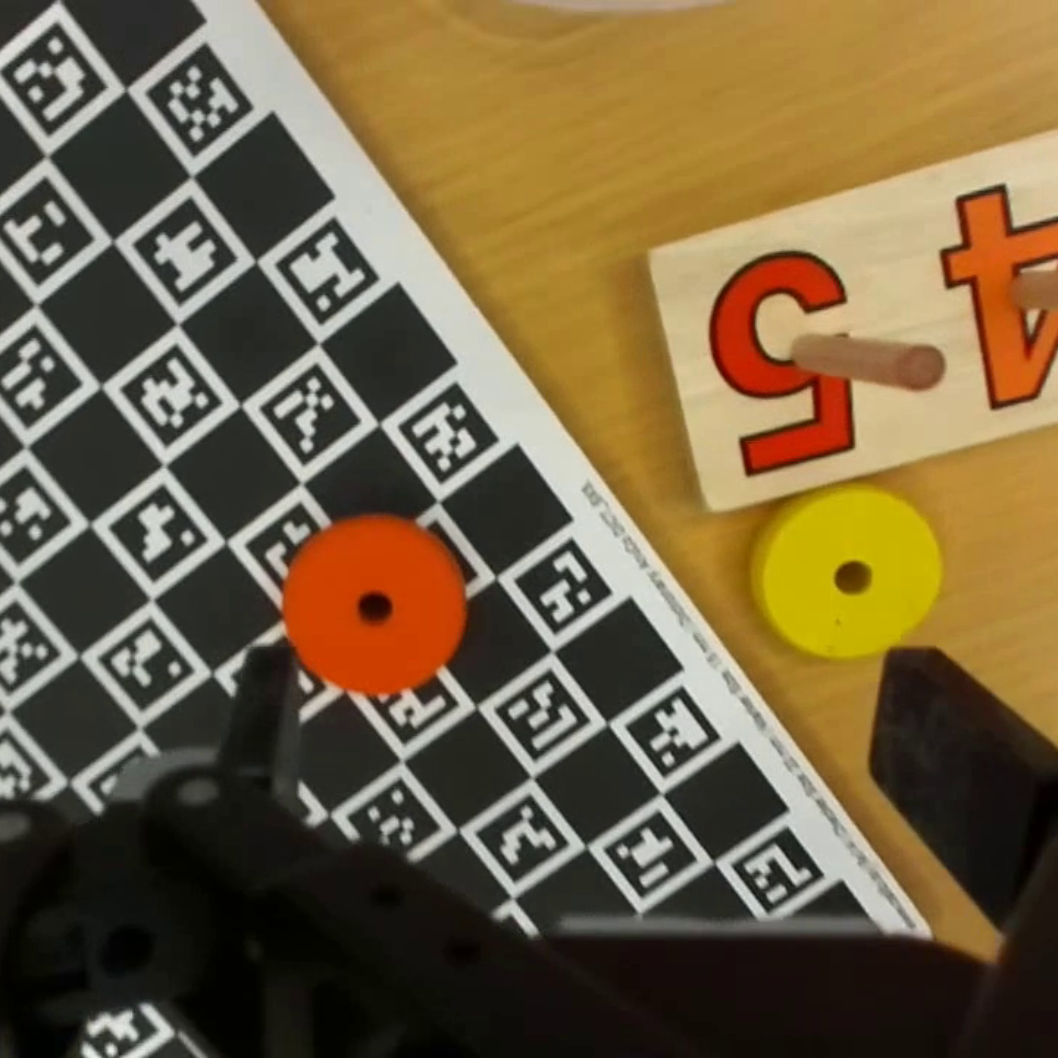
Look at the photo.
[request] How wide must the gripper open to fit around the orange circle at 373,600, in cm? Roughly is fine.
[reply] 4
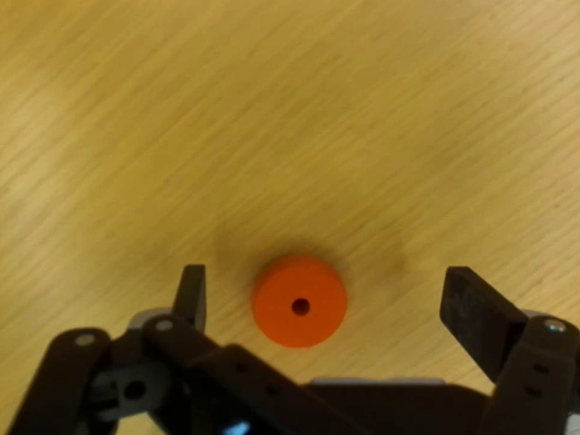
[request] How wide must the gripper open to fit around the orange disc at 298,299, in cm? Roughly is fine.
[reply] 4
